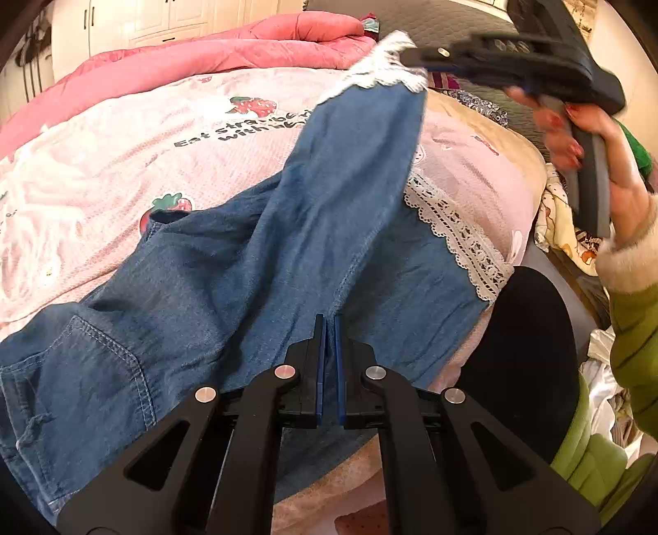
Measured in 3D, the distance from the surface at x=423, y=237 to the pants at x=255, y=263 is 15.1 centimetres.
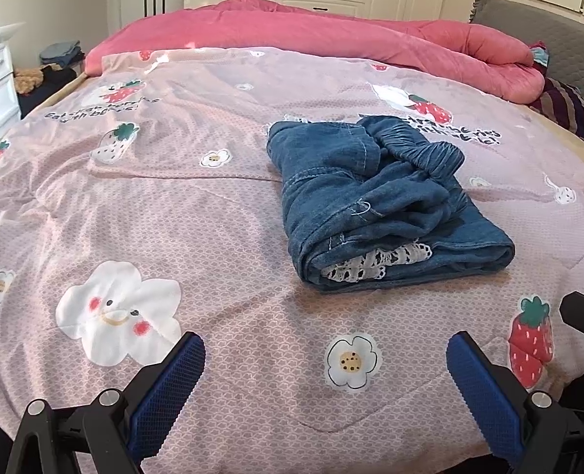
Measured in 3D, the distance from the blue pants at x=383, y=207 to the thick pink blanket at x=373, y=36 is 72.8 centimetres.
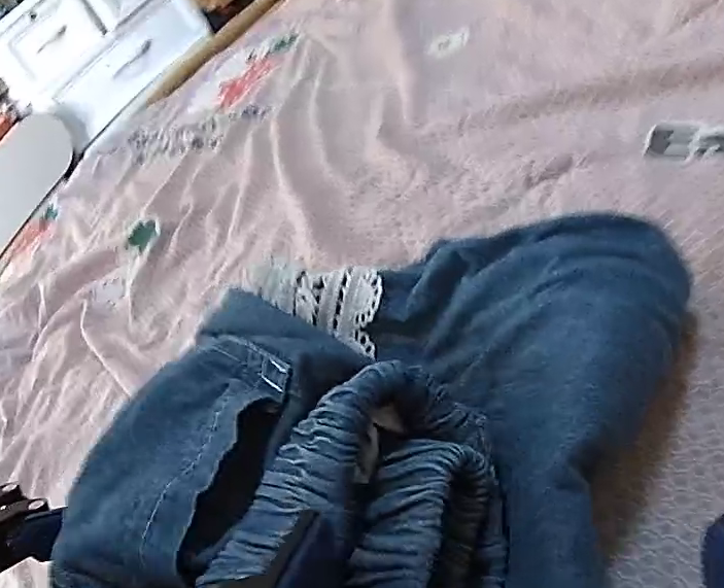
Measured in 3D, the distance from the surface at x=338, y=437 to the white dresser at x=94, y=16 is 165.6 centimetres.
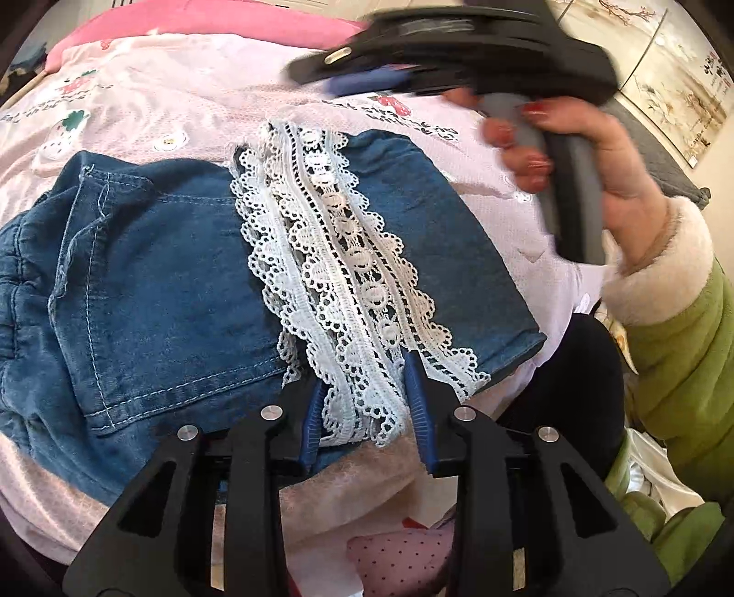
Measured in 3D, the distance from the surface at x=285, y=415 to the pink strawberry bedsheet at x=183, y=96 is 36.8 centimetres.
